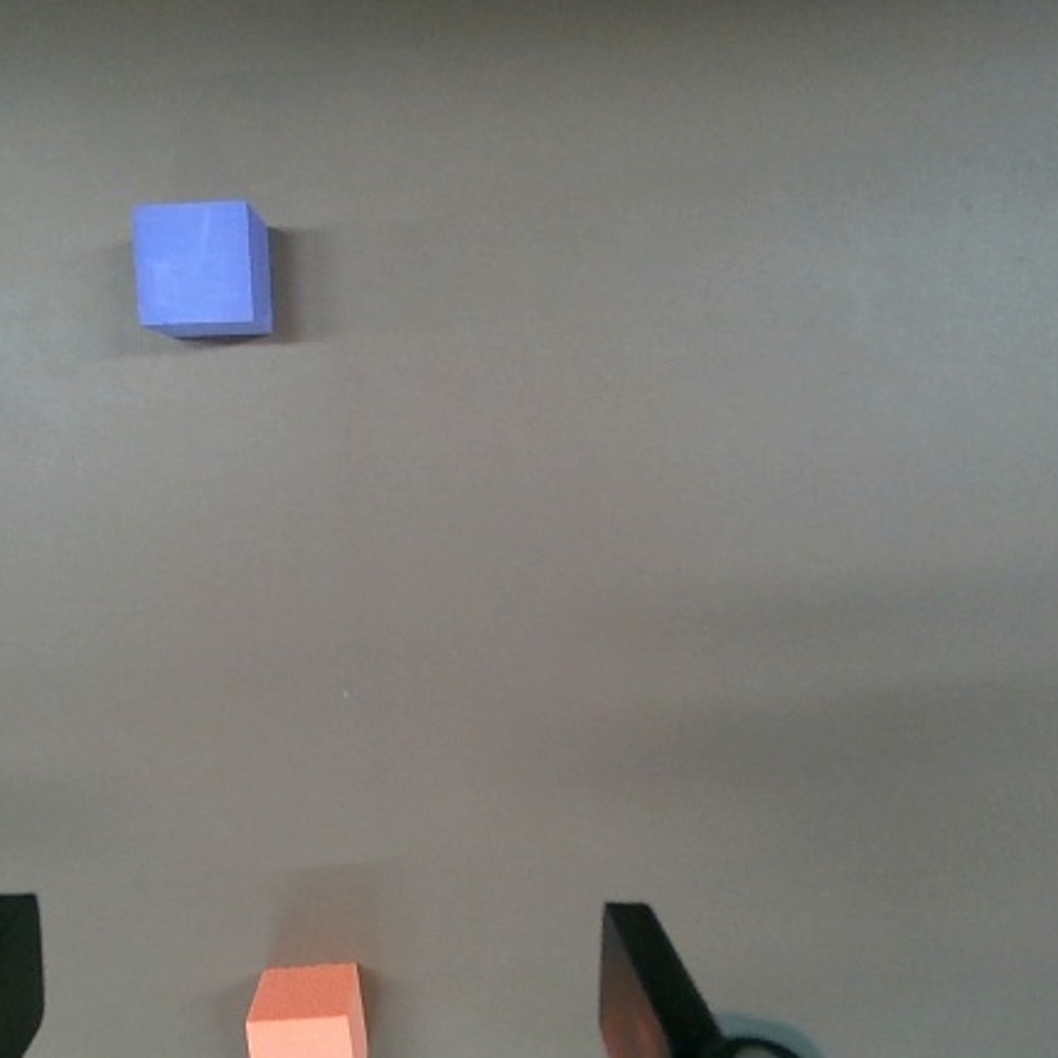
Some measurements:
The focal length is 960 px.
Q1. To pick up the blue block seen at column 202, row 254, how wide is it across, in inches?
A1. 2.7 in

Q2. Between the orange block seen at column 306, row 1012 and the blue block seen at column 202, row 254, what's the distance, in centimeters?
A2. 42.7 cm

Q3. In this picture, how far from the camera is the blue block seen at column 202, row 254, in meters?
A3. 0.481 m

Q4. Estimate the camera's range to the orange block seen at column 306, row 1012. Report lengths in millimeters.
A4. 553 mm

